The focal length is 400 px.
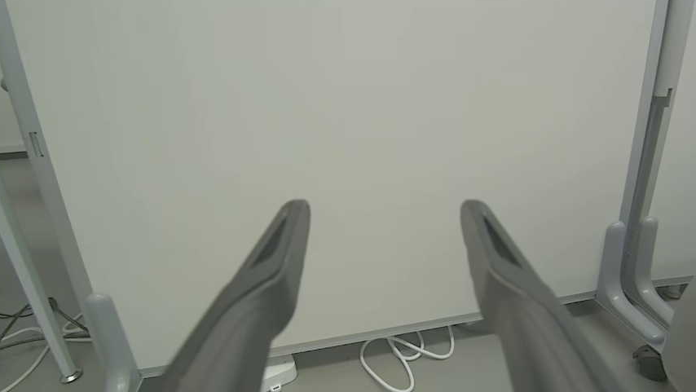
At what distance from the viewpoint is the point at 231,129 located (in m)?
0.62

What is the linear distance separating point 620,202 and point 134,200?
0.87m

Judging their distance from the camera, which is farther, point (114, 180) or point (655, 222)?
point (655, 222)

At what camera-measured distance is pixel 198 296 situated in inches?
28.18

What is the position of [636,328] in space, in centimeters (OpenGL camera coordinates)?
(56.2, -26.0, -71.4)

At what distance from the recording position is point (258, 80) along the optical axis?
0.59 meters

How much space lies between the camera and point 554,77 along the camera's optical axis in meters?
0.63

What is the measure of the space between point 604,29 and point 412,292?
574 millimetres

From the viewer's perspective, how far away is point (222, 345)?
0.231 feet

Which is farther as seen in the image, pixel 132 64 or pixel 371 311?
pixel 371 311

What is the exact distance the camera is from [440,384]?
2.437ft

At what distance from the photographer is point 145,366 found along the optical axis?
2.491 ft

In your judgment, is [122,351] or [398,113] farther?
[122,351]

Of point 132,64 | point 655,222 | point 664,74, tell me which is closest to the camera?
point 132,64

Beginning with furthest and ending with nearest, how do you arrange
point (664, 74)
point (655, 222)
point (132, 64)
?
point (655, 222), point (664, 74), point (132, 64)

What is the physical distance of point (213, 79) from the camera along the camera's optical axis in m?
0.59

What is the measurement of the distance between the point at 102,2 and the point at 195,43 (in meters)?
0.12

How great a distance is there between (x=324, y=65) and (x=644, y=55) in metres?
0.56

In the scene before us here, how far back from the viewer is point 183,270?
27.41 inches

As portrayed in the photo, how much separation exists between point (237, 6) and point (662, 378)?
954 mm

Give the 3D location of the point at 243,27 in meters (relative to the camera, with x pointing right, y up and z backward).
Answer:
(-0.145, 0.236, -0.566)

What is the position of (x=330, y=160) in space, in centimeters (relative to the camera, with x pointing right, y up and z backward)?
(-2.6, 5.7, -64.7)

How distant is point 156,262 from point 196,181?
15.8 centimetres
